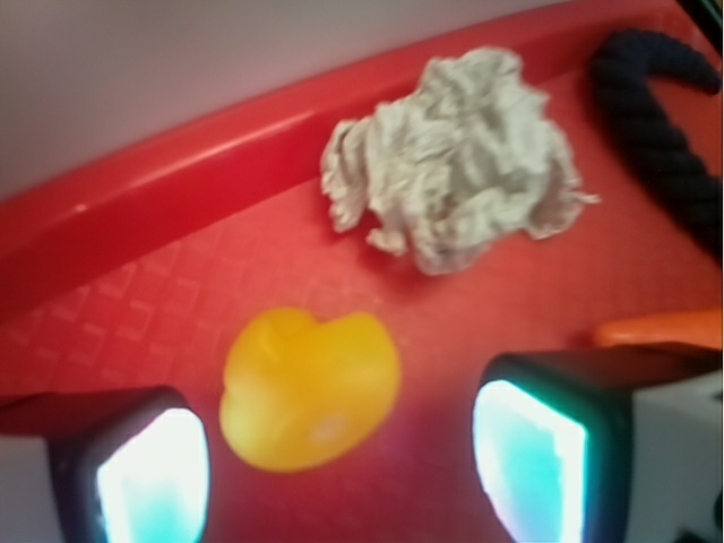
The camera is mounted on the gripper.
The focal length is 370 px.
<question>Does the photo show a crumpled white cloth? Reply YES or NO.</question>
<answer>YES</answer>
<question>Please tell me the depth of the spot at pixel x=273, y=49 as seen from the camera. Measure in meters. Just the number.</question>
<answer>0.082</answer>
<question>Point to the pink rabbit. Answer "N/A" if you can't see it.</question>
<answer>N/A</answer>
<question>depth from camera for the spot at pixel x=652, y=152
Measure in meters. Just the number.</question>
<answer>0.109</answer>
